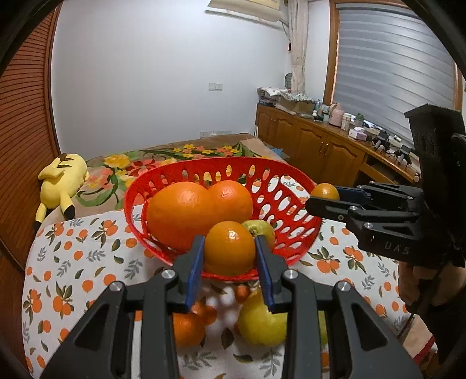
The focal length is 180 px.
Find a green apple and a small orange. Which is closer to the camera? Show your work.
Green apple: at (263, 226), depth: about 21.6 cm
Small orange: at (230, 248), depth: about 10.3 cm
Comparison: 10.3 < 21.6
Closer to the camera: small orange
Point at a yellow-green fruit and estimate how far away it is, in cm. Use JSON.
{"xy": [262, 320], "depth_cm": 13.0}
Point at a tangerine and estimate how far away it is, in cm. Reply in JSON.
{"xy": [186, 326], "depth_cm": 13.3}
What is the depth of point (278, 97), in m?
1.785
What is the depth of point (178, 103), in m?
1.768
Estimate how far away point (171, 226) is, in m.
0.171
